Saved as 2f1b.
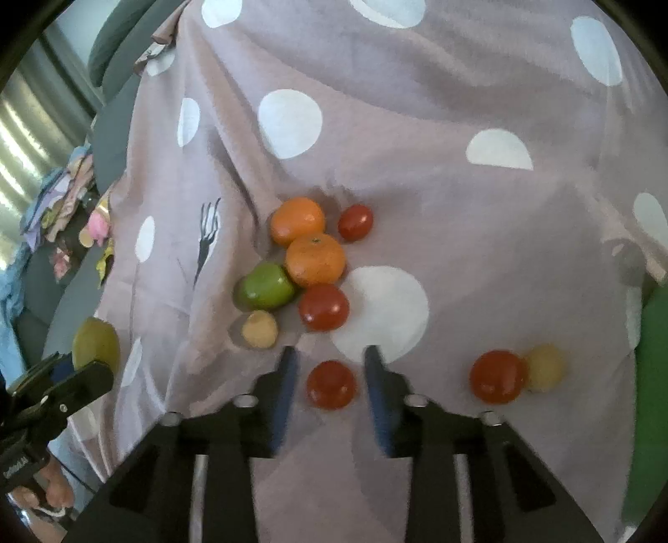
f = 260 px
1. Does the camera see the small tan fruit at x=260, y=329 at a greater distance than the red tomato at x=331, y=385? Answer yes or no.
Yes.
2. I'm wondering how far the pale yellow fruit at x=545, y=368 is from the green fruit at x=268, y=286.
0.176 m.
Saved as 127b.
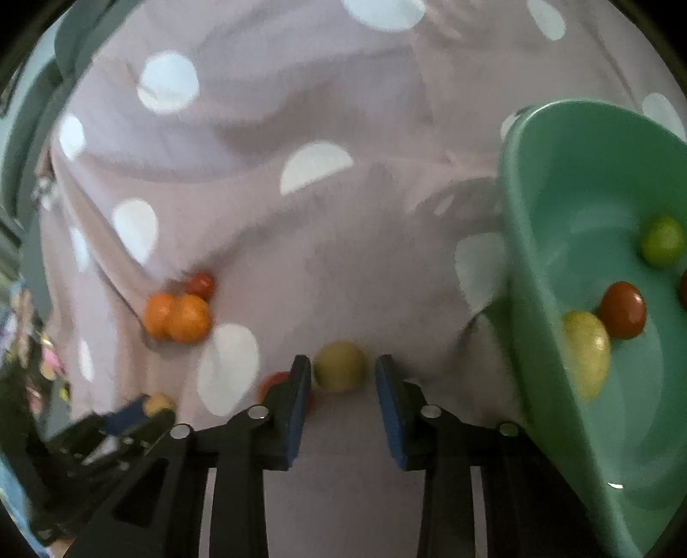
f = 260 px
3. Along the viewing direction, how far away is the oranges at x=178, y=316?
0.183 m.
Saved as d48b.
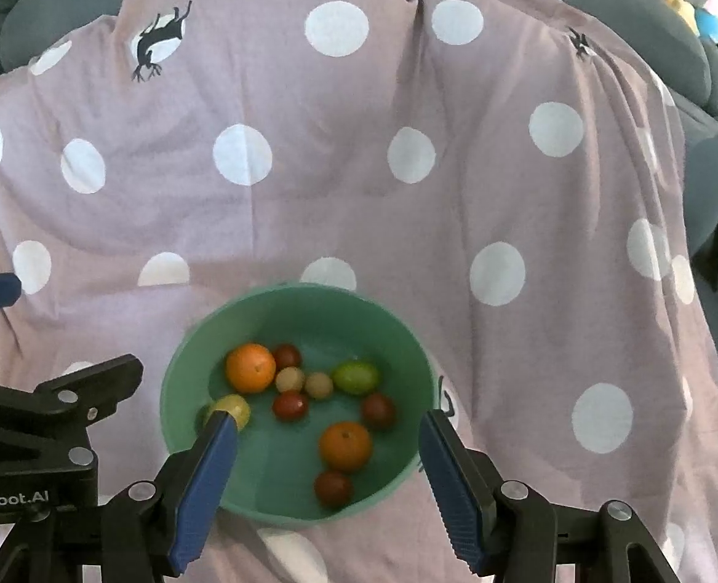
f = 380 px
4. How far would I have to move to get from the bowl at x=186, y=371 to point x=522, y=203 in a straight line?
0.376 m.
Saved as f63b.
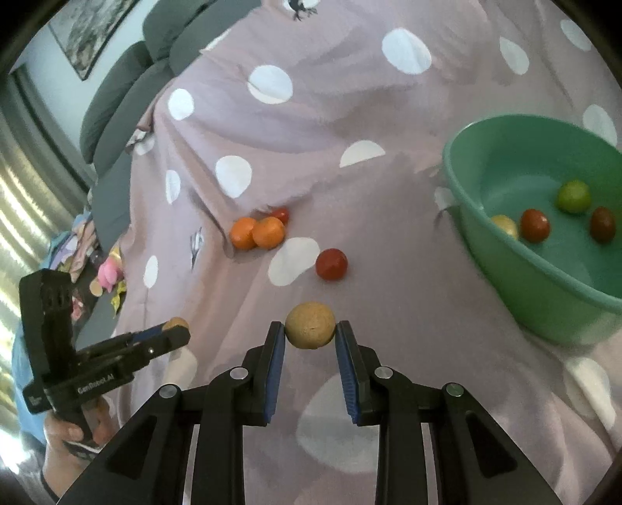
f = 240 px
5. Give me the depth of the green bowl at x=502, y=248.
0.079 m.
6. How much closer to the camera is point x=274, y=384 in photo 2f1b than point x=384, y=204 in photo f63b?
0.143 m.
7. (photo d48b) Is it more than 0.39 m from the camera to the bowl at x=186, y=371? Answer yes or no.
No.
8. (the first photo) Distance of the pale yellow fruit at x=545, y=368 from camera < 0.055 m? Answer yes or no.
No.
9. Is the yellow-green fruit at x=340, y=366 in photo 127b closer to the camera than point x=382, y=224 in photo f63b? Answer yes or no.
Yes.
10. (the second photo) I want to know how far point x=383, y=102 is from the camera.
0.181 m.
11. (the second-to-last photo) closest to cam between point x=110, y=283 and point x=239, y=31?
Point x=239, y=31.
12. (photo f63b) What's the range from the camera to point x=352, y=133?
0.301 m.
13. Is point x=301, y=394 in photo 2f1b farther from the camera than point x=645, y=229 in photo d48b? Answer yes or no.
No.
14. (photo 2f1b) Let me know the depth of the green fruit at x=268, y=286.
0.174 m.
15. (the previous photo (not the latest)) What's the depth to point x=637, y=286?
0.317 m.
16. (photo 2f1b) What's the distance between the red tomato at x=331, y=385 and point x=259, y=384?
0.052 m.
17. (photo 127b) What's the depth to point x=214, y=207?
0.218 m.
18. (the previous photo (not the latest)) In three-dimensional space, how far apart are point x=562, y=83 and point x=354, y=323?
0.379 m.
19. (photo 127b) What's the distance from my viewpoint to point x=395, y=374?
0.098 m.
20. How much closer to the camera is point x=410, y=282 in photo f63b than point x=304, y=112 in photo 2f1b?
0.035 m.
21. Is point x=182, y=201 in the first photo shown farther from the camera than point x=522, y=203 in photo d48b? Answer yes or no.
No.
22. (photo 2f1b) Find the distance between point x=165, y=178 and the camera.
0.284 m.
